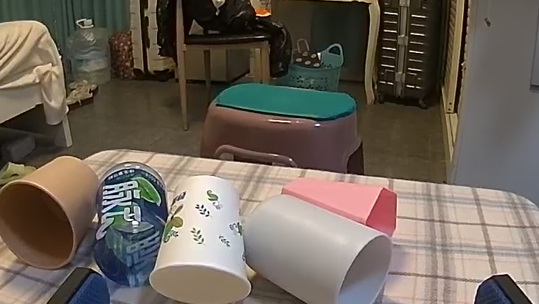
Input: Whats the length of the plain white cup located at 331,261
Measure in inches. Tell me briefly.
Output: About 4.6in.
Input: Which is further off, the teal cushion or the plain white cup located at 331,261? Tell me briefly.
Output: It would be the teal cushion.
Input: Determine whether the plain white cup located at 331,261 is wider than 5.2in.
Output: no
